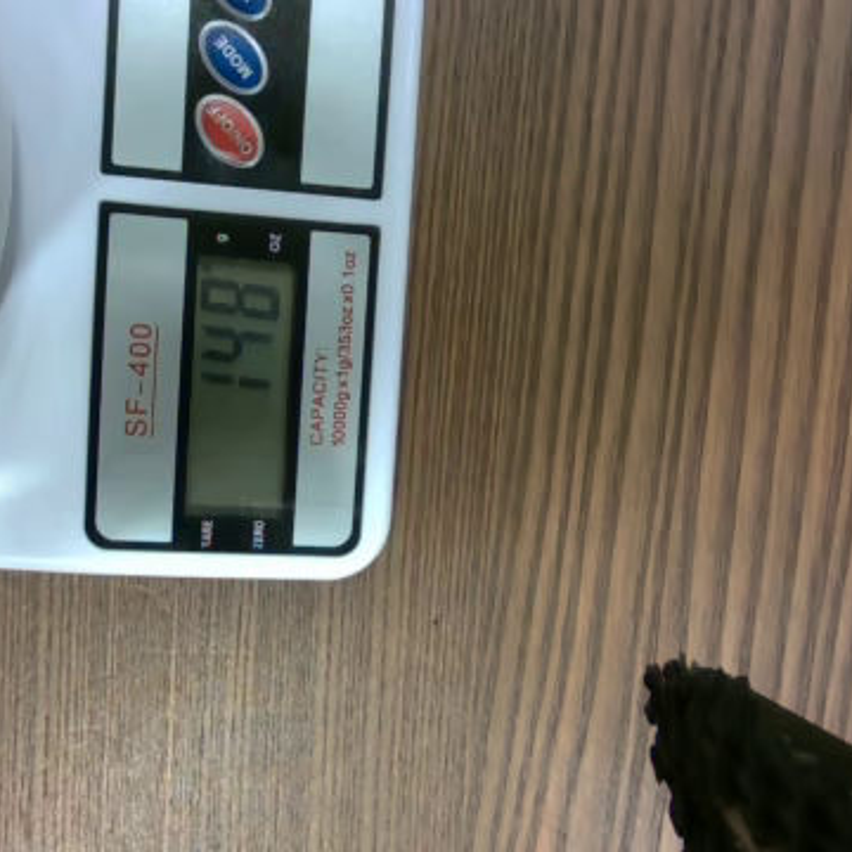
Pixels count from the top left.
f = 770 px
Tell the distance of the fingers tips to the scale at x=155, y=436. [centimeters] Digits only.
7.3
